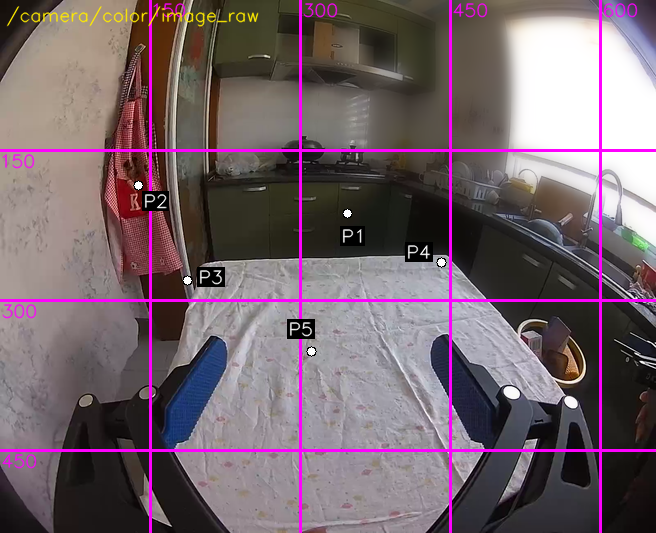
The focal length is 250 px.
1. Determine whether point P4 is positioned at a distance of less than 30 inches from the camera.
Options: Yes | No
Yes
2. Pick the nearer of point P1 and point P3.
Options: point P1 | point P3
point P3
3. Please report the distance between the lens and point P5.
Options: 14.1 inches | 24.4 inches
14.1 inches
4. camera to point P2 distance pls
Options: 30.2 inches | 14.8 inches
30.2 inches
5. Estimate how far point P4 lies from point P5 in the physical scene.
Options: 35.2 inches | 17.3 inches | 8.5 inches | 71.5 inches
17.3 inches
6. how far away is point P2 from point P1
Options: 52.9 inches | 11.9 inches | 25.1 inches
52.9 inches
